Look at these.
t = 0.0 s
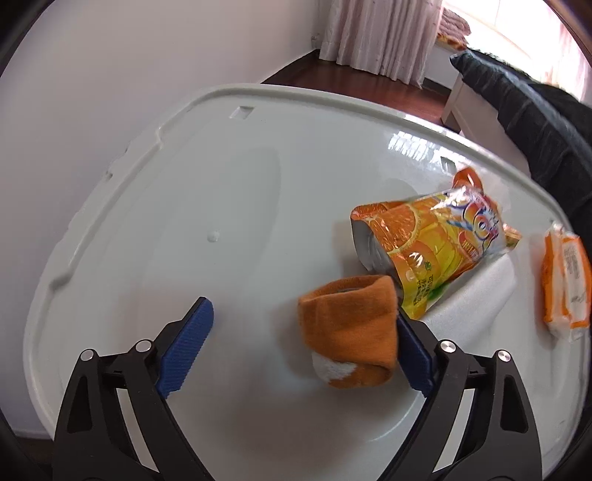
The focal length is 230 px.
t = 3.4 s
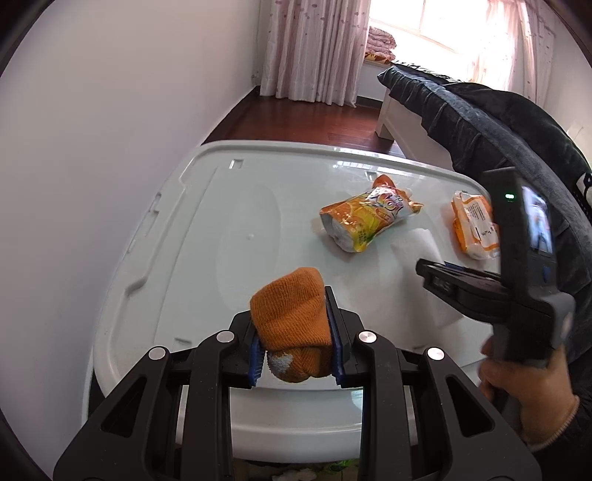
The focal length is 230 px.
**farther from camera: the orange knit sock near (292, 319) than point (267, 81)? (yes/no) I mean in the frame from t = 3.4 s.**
no

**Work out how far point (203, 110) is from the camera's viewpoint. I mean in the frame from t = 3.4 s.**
~859mm

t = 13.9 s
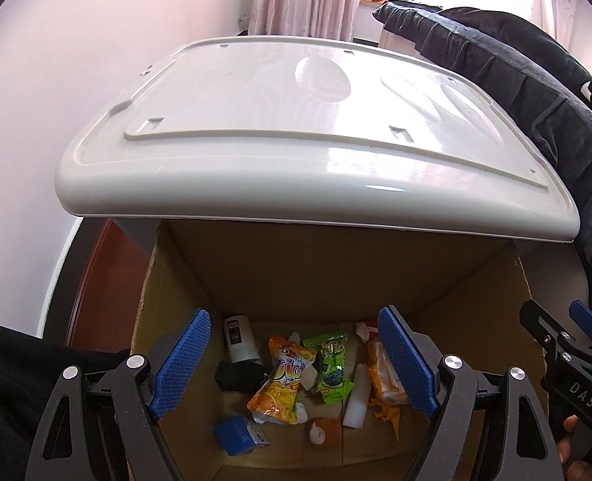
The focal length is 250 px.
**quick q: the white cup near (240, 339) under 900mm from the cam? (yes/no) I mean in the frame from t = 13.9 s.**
yes

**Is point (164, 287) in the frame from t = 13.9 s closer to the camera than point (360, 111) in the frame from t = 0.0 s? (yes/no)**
yes

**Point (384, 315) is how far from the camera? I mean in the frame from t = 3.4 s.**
~209mm

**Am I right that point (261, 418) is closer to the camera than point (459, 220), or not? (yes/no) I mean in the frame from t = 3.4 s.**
yes

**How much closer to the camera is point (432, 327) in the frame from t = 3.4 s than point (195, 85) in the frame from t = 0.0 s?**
313mm

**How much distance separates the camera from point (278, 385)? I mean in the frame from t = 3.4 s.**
~159mm

